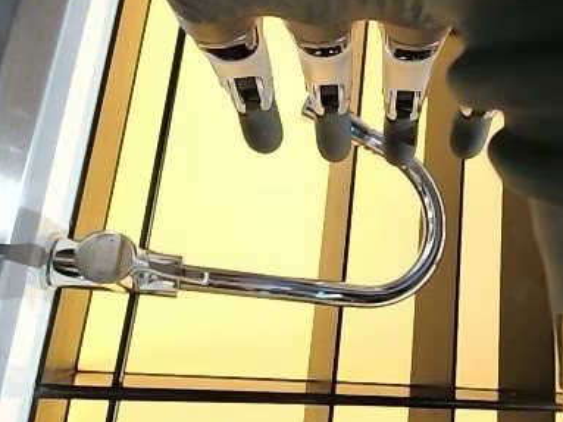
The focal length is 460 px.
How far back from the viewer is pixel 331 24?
12.2 centimetres

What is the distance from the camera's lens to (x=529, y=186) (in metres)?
0.060

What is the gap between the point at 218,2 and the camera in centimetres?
11.3

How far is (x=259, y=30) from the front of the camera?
141 mm

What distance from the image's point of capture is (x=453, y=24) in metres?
0.068

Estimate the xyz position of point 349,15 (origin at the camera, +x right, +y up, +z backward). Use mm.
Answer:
(17, 47, -115)

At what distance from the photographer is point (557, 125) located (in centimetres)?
5.4

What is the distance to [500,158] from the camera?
0.213 feet

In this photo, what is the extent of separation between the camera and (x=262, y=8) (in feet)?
0.379

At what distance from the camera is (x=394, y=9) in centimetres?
10.2
